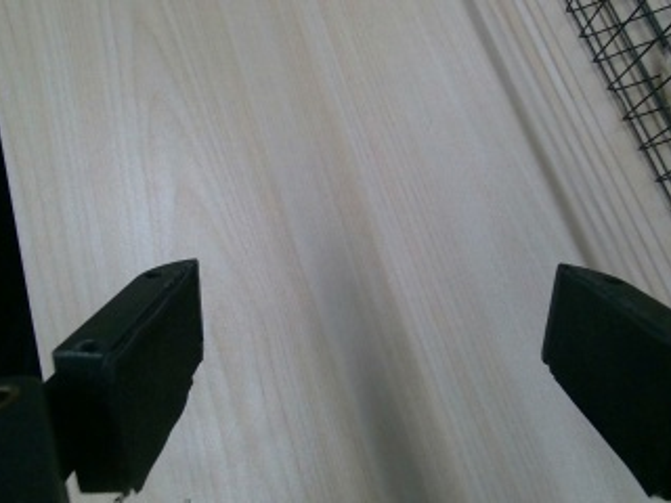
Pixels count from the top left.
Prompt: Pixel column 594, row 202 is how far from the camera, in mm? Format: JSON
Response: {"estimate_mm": 174}

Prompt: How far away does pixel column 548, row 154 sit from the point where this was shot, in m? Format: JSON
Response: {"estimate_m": 0.179}

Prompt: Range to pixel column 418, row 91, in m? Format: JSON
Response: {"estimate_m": 0.187}

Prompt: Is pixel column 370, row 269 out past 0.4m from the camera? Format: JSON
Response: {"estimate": false}

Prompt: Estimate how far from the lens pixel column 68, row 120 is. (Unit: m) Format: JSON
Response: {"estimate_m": 0.190}

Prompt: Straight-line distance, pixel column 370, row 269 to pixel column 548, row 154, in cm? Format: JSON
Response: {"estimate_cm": 8.4}

